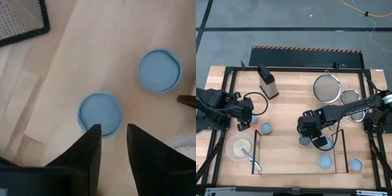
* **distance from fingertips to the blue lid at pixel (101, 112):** 136 mm
